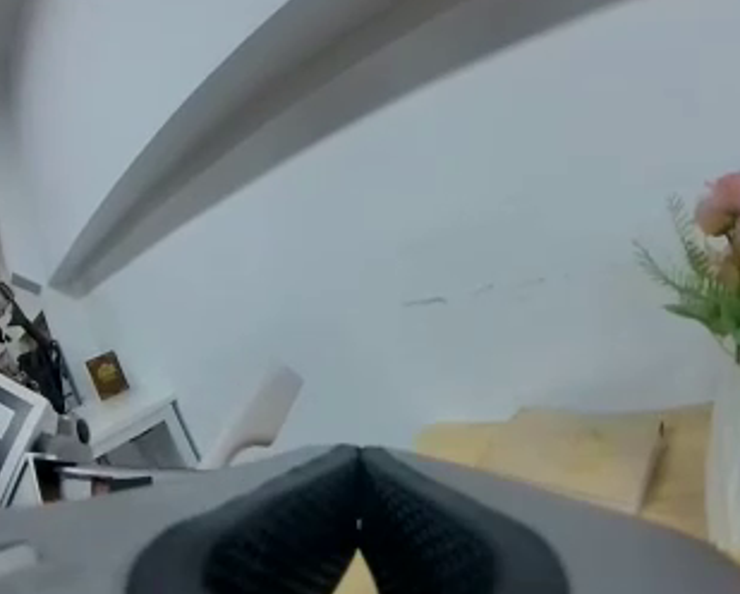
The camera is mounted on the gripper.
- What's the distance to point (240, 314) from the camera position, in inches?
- Close to 38.4 inches.
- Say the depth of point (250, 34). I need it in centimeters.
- Point (250, 34) sits about 47.8 centimeters away.
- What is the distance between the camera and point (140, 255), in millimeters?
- 1246 millimeters, roughly.
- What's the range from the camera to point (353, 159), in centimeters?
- Point (353, 159) sits about 64.3 centimeters away.
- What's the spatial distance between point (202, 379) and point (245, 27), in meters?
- approx 1.138 meters
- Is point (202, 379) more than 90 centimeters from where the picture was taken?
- Yes.
